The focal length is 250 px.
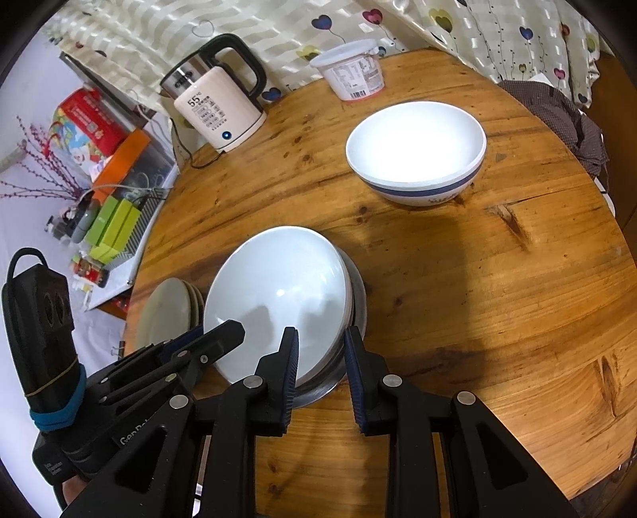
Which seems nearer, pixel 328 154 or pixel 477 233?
pixel 477 233

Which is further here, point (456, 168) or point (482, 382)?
point (456, 168)

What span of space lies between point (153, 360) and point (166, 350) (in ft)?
0.06

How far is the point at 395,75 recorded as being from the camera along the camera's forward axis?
328mm

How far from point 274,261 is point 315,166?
168 mm

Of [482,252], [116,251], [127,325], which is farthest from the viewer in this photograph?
[116,251]

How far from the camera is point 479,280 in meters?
0.15

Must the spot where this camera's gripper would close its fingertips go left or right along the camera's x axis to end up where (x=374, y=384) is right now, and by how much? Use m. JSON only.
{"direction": "right", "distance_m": 0.018}

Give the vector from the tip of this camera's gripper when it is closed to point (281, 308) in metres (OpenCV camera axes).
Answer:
(-0.029, -0.008, 0.057)

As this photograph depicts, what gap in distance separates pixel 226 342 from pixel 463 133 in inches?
9.33

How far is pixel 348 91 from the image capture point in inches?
12.39

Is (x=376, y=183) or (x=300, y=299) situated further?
(x=300, y=299)

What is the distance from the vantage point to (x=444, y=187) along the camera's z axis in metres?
0.14

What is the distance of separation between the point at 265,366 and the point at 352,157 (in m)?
0.16

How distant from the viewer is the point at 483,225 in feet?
0.53

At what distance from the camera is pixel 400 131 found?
183mm

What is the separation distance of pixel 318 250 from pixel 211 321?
9.8 centimetres

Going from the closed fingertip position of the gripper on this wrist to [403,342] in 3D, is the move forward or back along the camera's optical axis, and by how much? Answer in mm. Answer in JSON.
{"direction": "forward", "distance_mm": 29}

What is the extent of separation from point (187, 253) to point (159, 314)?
115 millimetres

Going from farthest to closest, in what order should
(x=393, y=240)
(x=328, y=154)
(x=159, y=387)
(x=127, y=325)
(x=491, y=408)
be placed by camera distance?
(x=127, y=325), (x=328, y=154), (x=393, y=240), (x=491, y=408), (x=159, y=387)

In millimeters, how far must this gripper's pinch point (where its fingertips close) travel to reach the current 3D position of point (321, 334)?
28

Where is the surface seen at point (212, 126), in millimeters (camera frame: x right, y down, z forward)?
(-218, -298, 411)

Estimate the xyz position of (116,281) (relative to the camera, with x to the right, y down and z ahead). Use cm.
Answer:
(-59.5, 3.0, 54.2)

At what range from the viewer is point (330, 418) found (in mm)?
156

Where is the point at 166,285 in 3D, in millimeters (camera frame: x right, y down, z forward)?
(-202, 20, 280)

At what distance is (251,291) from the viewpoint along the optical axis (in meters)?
0.19

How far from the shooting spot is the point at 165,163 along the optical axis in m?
0.69
